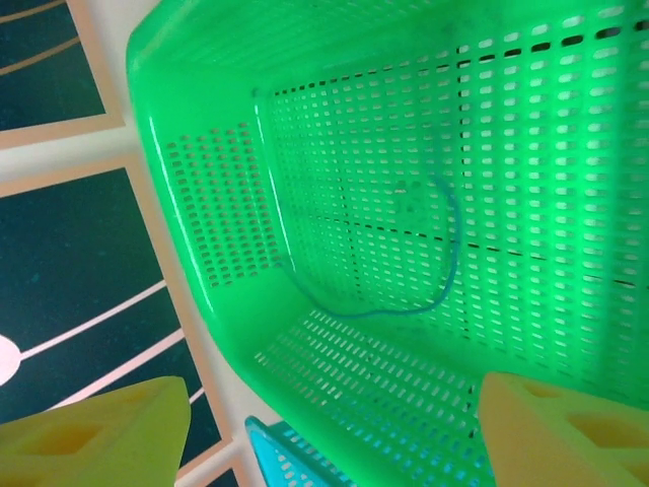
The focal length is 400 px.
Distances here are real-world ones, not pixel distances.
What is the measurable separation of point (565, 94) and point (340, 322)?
0.762 ft

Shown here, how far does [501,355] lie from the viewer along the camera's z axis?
0.233 m

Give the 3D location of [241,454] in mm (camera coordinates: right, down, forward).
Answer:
(-96, 241, 464)

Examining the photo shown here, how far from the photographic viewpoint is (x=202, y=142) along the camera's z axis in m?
0.322

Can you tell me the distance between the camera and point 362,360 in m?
0.293

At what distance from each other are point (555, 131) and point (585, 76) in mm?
23

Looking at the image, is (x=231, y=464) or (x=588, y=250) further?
(x=231, y=464)

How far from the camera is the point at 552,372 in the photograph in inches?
8.34

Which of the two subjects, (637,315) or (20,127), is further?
(20,127)

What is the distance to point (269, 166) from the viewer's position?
1.156ft

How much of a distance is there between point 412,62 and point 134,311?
0.303 metres

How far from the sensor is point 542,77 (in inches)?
6.53

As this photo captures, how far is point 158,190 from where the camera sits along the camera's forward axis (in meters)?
0.327

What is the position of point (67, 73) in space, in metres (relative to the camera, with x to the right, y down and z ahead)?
(-0.189, -0.128, 0.292)

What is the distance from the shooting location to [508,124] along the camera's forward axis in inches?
7.22

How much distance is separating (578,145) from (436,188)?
0.077 meters

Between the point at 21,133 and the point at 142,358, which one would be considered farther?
the point at 142,358

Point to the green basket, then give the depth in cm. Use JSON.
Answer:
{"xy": [203, 203], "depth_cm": 33.6}
